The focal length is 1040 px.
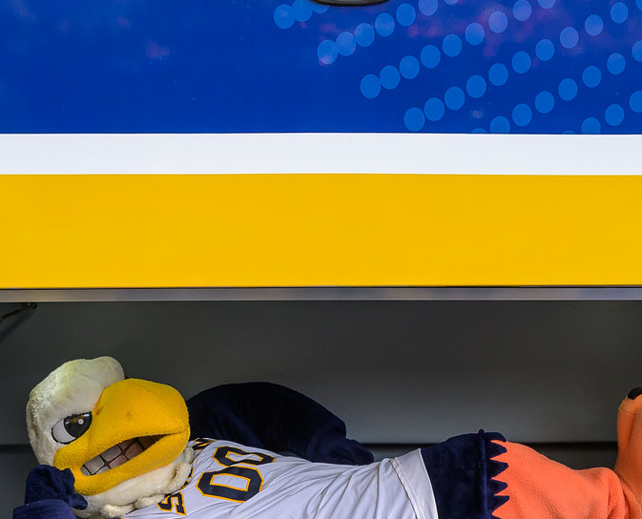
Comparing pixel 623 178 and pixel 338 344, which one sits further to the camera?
pixel 338 344

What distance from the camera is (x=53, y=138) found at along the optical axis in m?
2.05

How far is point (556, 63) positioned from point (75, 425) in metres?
1.51

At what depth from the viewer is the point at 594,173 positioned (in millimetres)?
2064

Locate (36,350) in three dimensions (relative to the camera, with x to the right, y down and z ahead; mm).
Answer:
(-908, 293, 3312)

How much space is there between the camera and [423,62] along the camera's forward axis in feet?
6.74

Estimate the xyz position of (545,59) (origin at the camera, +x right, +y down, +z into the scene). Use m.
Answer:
(0.44, -0.38, 2.06)

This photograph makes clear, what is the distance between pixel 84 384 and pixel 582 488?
4.37ft

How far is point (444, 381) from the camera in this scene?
3372 millimetres

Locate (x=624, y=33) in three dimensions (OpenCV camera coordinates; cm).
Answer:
(59, -43, 206)

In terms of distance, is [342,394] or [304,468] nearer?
[304,468]

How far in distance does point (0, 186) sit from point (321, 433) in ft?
4.24

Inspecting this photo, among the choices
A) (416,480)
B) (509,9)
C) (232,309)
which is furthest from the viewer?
(232,309)

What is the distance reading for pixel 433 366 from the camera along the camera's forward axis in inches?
133

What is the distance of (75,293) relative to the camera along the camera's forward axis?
2116mm

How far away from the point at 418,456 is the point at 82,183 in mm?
1157

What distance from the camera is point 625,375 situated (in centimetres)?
335

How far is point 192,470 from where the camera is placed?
2763 mm

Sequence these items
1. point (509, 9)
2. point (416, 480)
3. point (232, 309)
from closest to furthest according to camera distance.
point (509, 9), point (416, 480), point (232, 309)

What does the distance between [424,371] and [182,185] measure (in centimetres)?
154

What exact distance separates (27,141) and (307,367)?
1534mm

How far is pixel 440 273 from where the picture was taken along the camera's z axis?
2.08m

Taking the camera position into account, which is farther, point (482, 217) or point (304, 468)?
point (304, 468)
